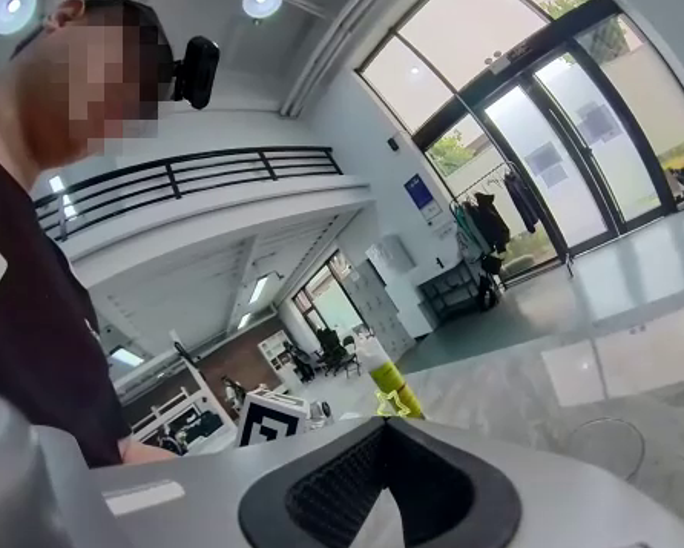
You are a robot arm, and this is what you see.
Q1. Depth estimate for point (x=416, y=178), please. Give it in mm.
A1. Depth: 3055 millimetres.

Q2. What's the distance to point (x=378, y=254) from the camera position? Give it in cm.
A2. Its depth is about 348.0 centimetres.

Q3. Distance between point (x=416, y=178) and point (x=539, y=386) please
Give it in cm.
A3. Close to 321.9 centimetres.

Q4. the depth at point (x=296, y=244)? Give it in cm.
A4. Approximately 435.6 centimetres.

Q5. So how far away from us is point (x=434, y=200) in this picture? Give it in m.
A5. 2.957 metres or so.

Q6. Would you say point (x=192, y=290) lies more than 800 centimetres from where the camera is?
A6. No

